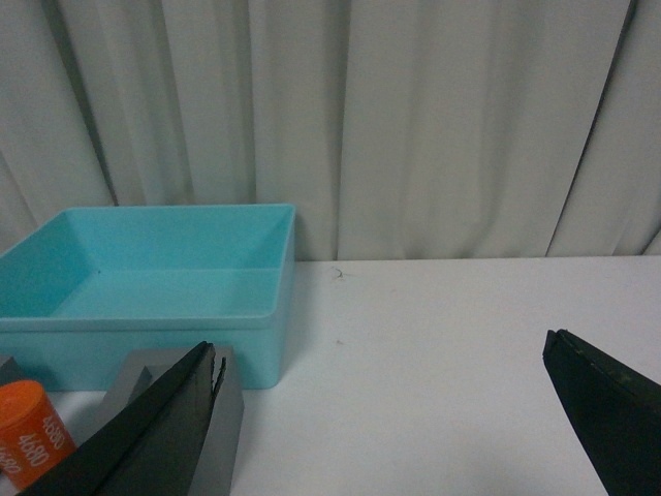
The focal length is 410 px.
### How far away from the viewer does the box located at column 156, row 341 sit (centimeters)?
37.2 centimeters.

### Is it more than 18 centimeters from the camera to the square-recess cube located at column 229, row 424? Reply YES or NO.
YES.

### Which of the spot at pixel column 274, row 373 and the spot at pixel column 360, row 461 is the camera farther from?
The spot at pixel column 274, row 373.

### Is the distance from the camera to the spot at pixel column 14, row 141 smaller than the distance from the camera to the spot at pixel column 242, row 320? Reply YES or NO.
NO.

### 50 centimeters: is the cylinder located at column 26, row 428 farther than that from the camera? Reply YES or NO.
NO.

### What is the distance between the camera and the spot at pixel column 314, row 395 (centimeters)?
41.3 centimeters.

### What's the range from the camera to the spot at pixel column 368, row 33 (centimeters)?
44.2 centimeters.

